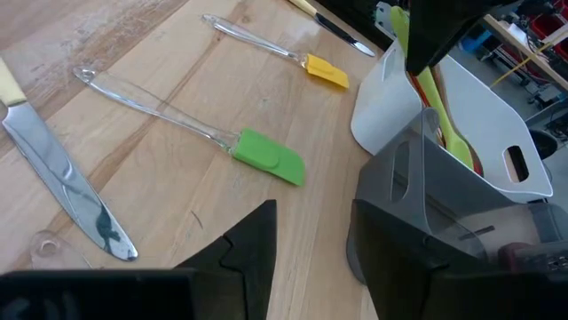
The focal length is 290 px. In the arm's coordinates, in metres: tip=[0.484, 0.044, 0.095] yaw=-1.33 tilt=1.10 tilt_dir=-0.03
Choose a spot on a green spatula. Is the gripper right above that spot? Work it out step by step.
Green spatula: at (271, 158)
Going straight down, the gripper lands at: (231, 277)
Gap right in the image ≈ 0.017 m
Gap up in the image ≈ 0.091 m
Image right, in the arm's axes = (cos(yaw), sin(yaw)) = (cos(-1.33), sin(-1.33)) = (0.238, -0.971)
Image up, in the arm's axes = (-sin(yaw), cos(yaw)) = (0.971, 0.238)
Move = gap right × image right + gap up × image up = 0.017 × (0.238, -0.971) + 0.091 × (0.971, 0.238) = (0.092, 0.005) m
Target = tip + move = (0.484, 0.044) + (0.092, 0.005) = (0.576, 0.049) m
Length of the move = √(0.092² + 0.005²) = 0.092 m
Lined up (within 0.02 m)? 0.092 ≥ 0.02, so no
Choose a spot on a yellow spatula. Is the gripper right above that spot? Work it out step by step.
Yellow spatula: at (327, 71)
Going straight down, the gripper lands at: (231, 277)
Gap right in the image ≈ 0.078 m
Gap up in the image ≈ 0.234 m
Image right, in the arm's axes = (cos(yaw), sin(yaw)) = (cos(-1.33), sin(-1.33)) = (0.238, -0.971)
Image up, in the arm's axes = (-sin(yaw), cos(yaw)) = (0.971, 0.238)
Move = gap right × image right + gap up × image up = 0.078 × (0.238, -0.971) + 0.234 × (0.971, 0.238) = (0.246, -0.020) m
Target = tip + move = (0.484, 0.044) + (0.246, -0.020) = (0.730, 0.024) m
Length of the move = √(0.246² + (-0.020)²) = 0.247 m
Lined up (within 0.02 m)? 0.247 ≥ 0.02, so no
